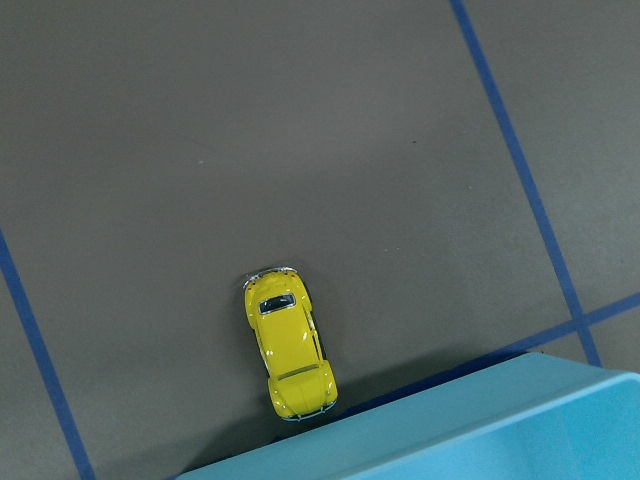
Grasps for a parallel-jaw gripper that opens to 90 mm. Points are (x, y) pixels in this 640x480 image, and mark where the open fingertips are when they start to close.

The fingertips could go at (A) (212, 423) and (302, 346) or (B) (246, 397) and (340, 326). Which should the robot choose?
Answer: B

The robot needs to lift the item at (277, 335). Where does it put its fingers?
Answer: [[248, 357], [331, 332]]

